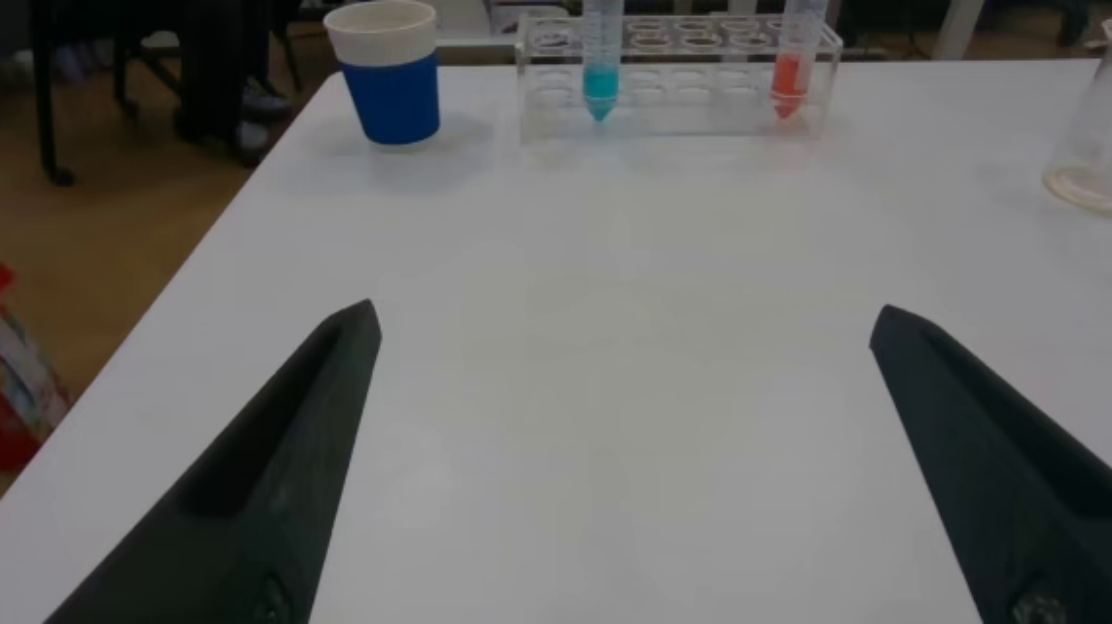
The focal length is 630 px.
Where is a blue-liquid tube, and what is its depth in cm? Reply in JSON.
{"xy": [607, 30], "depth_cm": 44.7}
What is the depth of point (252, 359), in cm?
32.0
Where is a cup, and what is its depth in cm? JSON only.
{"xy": [385, 100], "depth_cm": 44.6}
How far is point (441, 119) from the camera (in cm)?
52.0
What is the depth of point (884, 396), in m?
0.298
